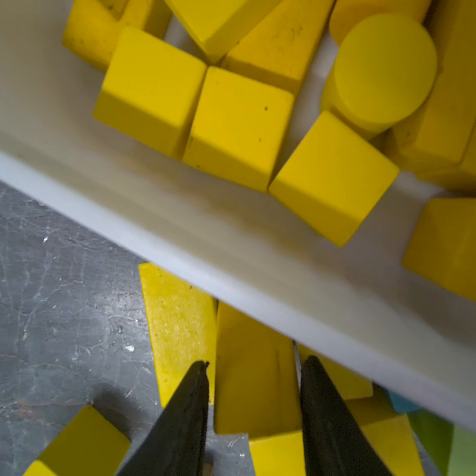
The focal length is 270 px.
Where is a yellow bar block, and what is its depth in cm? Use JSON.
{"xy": [250, 400], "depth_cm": 8.7}
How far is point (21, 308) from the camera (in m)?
0.133
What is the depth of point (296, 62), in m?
0.096
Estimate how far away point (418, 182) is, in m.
0.110
